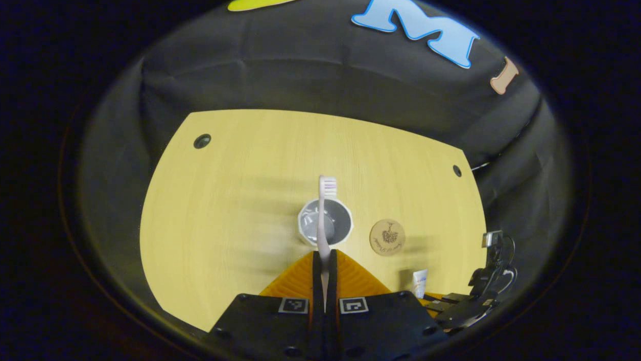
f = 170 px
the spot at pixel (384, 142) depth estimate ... 21.0 in
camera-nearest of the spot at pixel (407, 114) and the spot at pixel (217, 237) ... the spot at pixel (217, 237)
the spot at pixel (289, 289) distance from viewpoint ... 3.1 in
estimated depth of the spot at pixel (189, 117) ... 18.4 in
